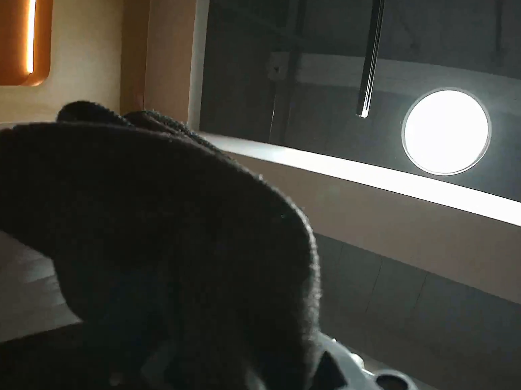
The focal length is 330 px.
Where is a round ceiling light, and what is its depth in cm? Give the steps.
Location: (445, 131)
Endpoints: (401, 132), (490, 132)
Size in pixels = 490 - 401 = 89 px
Physical size ~ 43.8 cm
Distance from the camera = focal length * physical size / size in pixels = 330 * 43.8 / 89 = 162.4 cm
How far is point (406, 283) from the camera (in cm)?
359.2
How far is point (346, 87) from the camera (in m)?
3.32
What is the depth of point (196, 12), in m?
1.69
